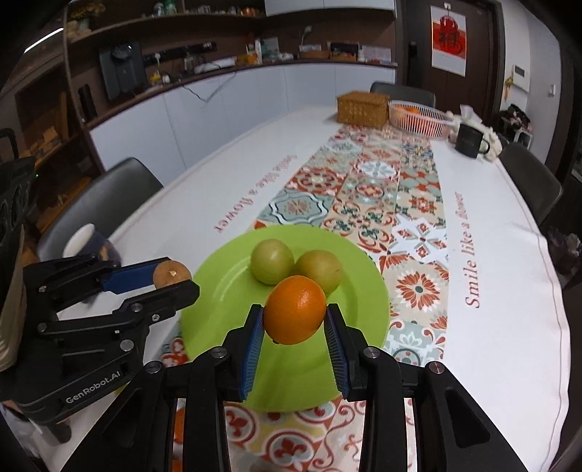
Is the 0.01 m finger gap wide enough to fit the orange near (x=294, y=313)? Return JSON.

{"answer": false}

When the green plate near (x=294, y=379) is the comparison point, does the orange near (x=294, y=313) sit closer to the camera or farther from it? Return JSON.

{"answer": "closer"}

